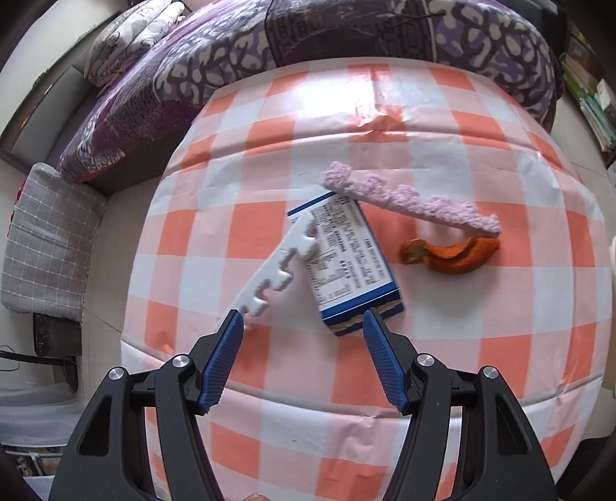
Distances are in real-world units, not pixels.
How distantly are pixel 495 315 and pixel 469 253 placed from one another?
57 mm

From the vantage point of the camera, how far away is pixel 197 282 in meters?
0.222

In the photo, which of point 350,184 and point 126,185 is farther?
point 126,185

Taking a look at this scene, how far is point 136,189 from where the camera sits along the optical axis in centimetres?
79.7

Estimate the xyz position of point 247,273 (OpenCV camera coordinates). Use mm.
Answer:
(-50, 16, 207)

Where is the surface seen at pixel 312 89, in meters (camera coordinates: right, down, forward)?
(0.011, -0.206, 0.243)

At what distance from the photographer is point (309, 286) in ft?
0.614

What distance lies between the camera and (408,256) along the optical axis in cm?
16.3

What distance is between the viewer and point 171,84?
1.128 feet

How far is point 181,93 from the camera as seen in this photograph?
364 millimetres

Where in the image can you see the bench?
[51,247]

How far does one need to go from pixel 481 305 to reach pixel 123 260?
39.17 inches

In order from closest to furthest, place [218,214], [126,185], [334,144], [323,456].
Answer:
[323,456], [334,144], [218,214], [126,185]

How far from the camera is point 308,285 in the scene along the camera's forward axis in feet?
0.615

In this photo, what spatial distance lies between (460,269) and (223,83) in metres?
0.475

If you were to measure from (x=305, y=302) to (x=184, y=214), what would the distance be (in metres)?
0.181

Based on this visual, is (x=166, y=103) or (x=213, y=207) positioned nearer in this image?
(x=213, y=207)

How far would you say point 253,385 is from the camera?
6.99 inches
